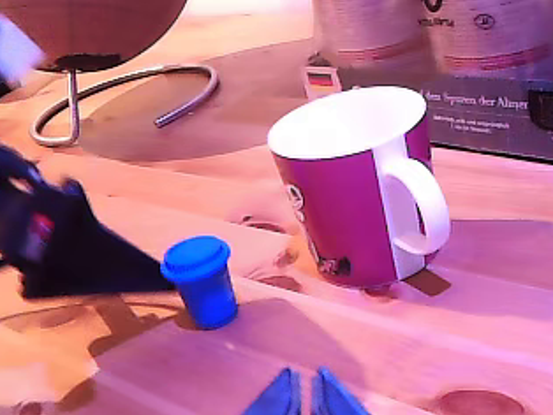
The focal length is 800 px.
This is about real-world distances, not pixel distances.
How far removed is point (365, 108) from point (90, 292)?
177 mm

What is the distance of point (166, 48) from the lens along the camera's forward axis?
1.00 m

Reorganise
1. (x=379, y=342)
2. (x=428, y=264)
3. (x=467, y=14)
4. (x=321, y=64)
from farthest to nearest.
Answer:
(x=321, y=64) > (x=467, y=14) > (x=428, y=264) > (x=379, y=342)

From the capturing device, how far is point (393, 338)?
384 mm

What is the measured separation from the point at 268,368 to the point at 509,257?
13.9 centimetres

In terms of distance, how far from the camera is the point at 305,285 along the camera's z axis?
446 mm

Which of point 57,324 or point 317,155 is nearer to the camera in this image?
point 317,155

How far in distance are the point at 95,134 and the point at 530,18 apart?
17.69 inches

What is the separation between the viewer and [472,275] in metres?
0.41

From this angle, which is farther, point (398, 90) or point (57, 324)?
point (57, 324)

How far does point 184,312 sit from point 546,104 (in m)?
0.24

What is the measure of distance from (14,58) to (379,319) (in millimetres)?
218

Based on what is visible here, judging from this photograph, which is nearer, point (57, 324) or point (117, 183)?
point (57, 324)

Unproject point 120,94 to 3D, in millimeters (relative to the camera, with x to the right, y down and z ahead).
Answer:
(-169, -123, 875)

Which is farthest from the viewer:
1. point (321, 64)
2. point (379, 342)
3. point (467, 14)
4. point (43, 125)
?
point (43, 125)

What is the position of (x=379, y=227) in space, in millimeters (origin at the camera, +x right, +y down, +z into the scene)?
(52, 10, 402)

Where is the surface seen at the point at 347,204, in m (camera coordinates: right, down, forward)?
(0.035, -0.001, 0.396)

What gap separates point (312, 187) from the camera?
0.40 metres

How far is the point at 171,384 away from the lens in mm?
400

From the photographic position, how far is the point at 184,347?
16.71 inches

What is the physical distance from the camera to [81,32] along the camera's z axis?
0.71m

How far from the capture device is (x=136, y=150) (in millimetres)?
707

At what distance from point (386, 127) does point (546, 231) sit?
10.5 cm
